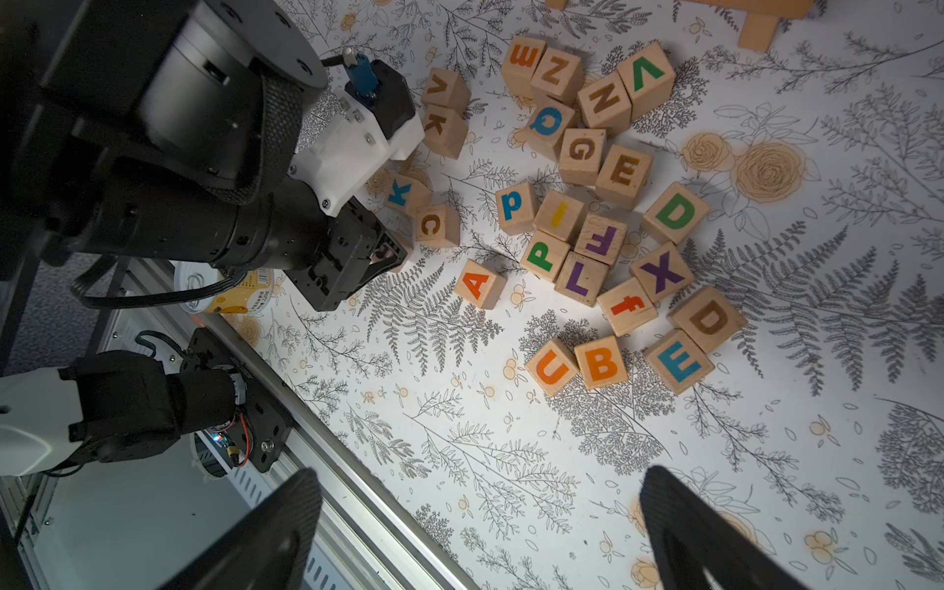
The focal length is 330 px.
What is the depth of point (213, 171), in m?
0.138
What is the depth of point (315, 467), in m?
0.361
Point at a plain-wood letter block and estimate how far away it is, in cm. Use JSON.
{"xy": [676, 359], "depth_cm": 21.4}
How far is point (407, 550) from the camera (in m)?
0.313
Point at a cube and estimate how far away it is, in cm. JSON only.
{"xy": [676, 212], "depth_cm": 21.9}
